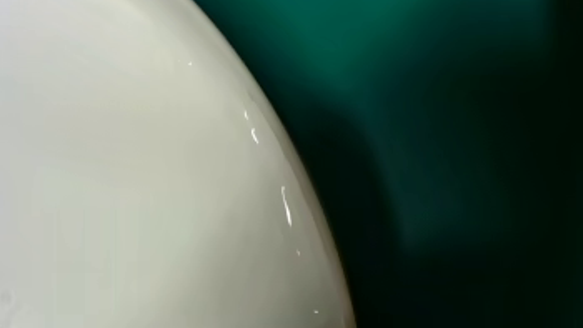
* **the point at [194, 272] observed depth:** 108 millimetres
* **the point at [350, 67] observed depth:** 95 millimetres
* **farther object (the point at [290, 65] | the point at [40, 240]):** The point at [40, 240]
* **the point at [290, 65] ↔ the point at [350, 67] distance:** 11 millimetres
